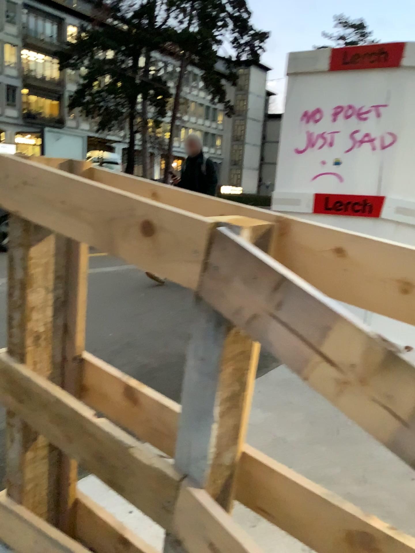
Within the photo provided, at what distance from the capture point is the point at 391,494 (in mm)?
1792

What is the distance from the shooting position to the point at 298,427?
2.15m

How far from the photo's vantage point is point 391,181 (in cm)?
312

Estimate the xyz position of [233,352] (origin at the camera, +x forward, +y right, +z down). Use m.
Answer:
(0.88, 0.05, 0.16)

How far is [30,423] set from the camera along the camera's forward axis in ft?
3.69

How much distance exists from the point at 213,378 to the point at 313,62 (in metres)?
3.08

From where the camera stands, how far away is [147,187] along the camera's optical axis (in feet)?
3.37

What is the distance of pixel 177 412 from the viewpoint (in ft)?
3.48

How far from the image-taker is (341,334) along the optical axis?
2.24ft

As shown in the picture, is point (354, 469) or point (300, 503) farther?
point (354, 469)

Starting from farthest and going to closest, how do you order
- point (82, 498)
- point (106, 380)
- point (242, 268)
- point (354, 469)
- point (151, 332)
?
point (151, 332) > point (354, 469) > point (82, 498) > point (106, 380) > point (242, 268)

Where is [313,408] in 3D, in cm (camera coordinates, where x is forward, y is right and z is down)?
(232, 54, 70)

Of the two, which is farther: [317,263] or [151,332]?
[151,332]

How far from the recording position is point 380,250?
31.4 inches

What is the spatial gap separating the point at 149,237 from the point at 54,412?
1.74 ft

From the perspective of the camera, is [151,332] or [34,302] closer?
[34,302]

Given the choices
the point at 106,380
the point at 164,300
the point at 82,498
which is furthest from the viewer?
the point at 164,300

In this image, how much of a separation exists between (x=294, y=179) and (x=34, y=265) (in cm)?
270

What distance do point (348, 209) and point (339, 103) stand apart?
75 centimetres

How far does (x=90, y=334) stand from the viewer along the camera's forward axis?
3375 mm

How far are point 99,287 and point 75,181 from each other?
3563 mm

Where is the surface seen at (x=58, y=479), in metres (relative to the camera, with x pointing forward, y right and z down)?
(1.33, -0.43, 0.61)

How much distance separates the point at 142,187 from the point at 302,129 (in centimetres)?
272
